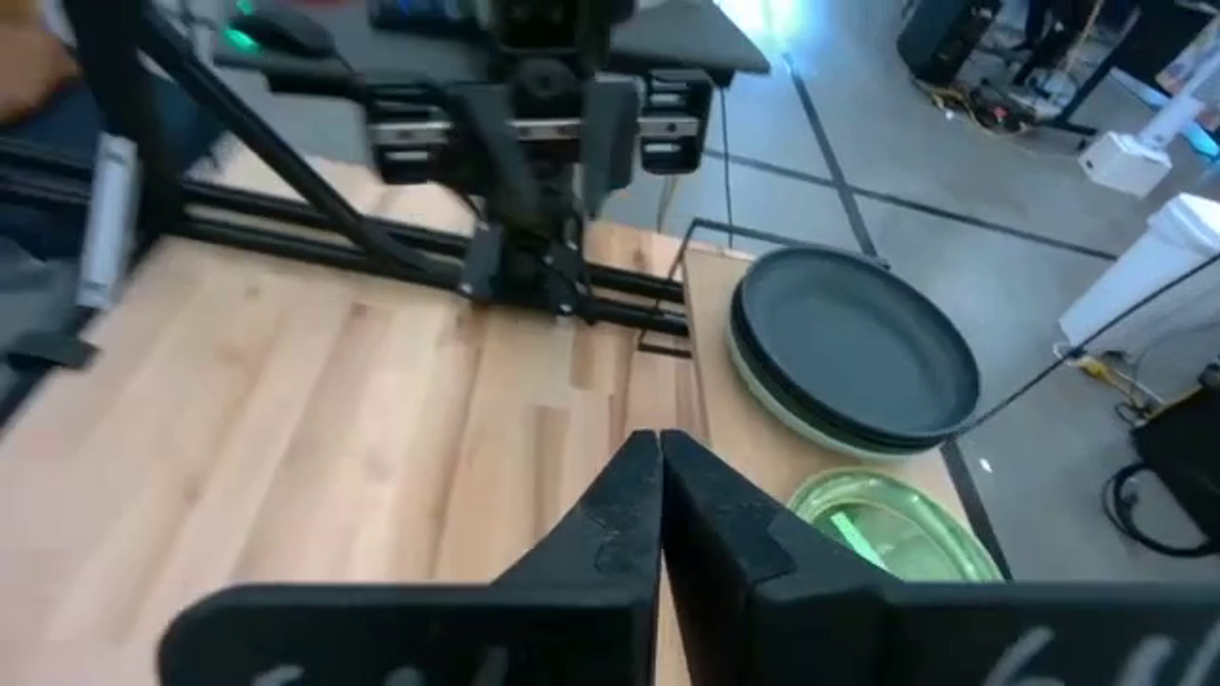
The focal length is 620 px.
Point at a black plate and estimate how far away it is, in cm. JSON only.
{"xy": [870, 353], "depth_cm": 49.9}
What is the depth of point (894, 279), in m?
0.536
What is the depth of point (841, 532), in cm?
40.7
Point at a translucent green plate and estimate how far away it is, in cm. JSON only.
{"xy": [874, 515], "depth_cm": 42.0}
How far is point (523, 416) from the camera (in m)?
0.588
